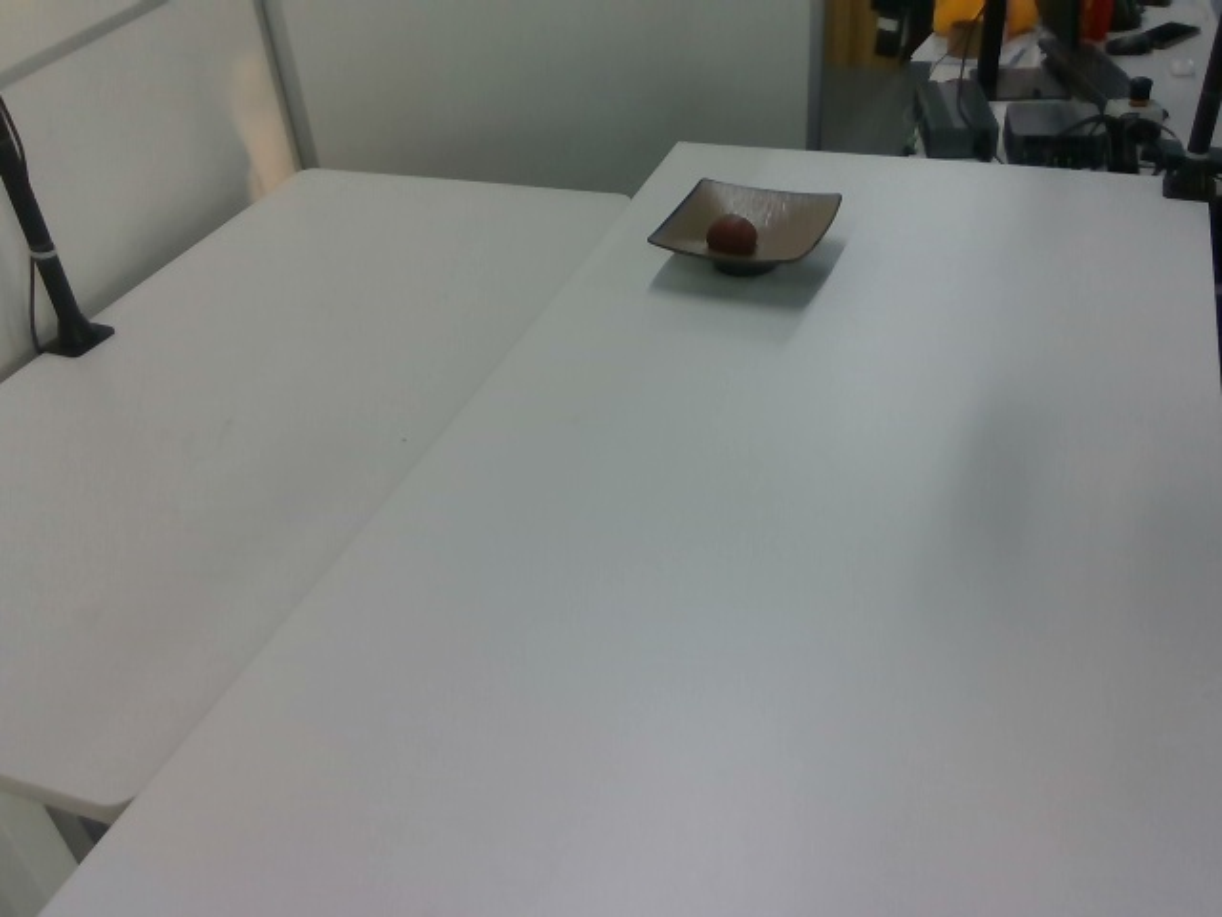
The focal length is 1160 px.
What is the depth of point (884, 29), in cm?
104.0
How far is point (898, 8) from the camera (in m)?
1.006
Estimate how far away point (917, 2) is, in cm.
111.1
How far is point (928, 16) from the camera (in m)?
1.113
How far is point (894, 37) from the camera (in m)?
1.041
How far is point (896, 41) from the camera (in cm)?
104.8
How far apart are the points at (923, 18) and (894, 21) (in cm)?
10.4
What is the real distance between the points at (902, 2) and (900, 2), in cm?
0.3
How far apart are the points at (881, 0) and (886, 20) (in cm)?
2.4
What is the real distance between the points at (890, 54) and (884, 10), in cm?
4.8
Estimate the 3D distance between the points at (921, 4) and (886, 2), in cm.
12.0
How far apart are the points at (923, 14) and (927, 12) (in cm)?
0.4
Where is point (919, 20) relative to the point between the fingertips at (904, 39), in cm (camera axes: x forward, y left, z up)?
2.6, -2.1, 2.8
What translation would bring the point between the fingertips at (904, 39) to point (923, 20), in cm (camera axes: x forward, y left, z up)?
2.4, -2.4, 2.7
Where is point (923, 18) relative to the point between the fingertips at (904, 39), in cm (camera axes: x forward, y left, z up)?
2.3, -2.4, 2.8
